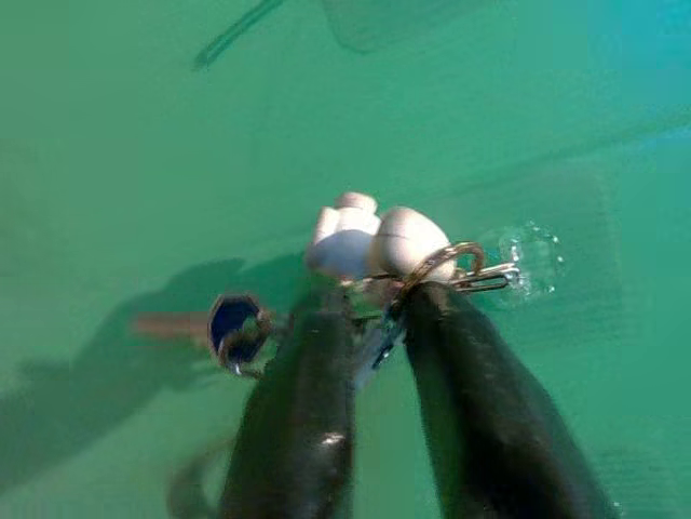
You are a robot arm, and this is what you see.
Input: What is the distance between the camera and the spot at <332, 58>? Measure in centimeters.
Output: I'd say 14.5 centimeters.
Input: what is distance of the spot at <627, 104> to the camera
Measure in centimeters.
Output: The spot at <627, 104> sits about 12.3 centimeters away.
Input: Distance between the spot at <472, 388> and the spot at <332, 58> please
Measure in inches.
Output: Approximately 4.7 inches.
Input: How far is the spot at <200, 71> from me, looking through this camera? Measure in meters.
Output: About 0.161 meters from the camera.
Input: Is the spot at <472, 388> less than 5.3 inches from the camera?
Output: yes
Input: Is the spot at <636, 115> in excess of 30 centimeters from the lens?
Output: no
